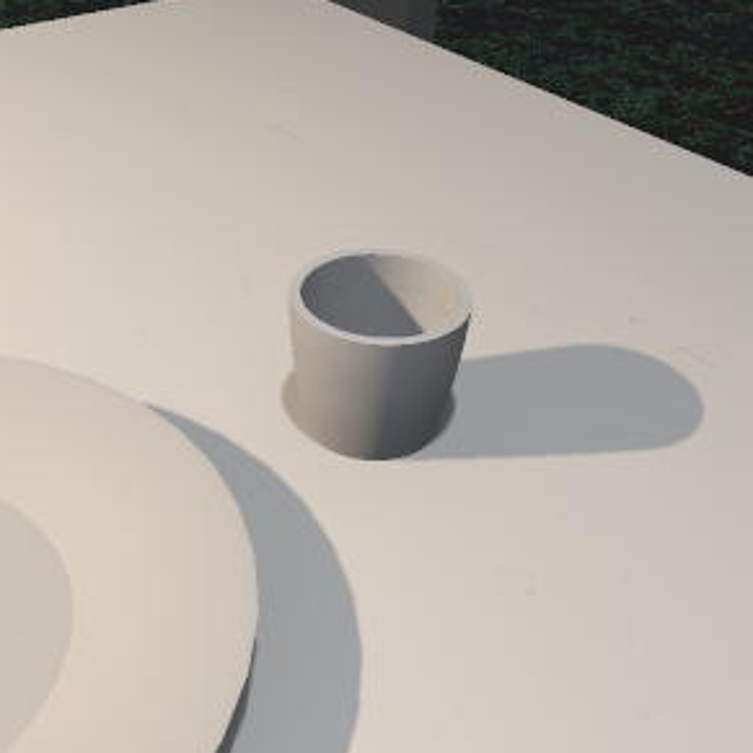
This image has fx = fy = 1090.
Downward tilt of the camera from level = 35 deg
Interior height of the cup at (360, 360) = 0.040 m
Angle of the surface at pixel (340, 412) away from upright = 8 deg
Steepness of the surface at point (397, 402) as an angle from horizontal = 83 deg
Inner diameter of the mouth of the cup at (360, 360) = 0.050 m
